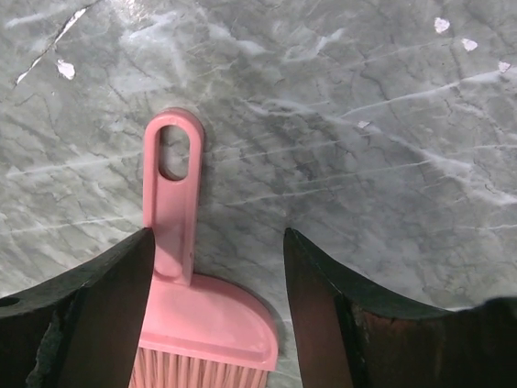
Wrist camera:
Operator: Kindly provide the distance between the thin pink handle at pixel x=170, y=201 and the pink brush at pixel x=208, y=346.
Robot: 92 millimeters
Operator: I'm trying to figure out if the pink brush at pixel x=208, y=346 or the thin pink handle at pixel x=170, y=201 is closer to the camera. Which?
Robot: The thin pink handle
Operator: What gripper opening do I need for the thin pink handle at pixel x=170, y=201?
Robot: 22 millimeters
